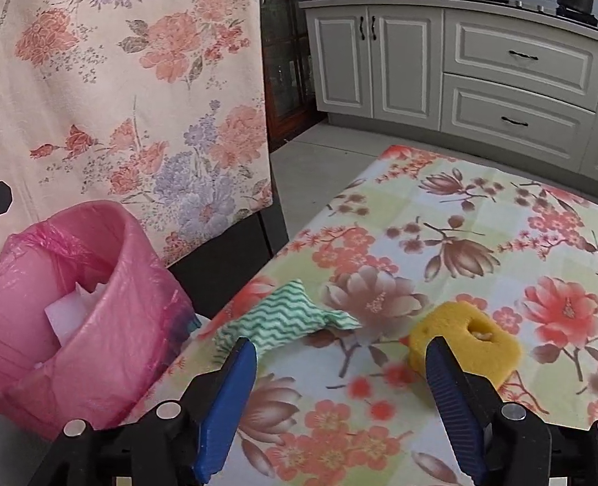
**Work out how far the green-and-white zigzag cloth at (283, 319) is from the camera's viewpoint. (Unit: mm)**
about 222 mm

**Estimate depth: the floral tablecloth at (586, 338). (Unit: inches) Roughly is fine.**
about 7 in

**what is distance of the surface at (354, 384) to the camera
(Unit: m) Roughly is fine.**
about 0.21 m

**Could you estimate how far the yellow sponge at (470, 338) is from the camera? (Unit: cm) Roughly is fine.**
about 18 cm

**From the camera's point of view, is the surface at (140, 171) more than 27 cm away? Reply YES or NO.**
YES

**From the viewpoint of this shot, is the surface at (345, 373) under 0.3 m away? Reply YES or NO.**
YES

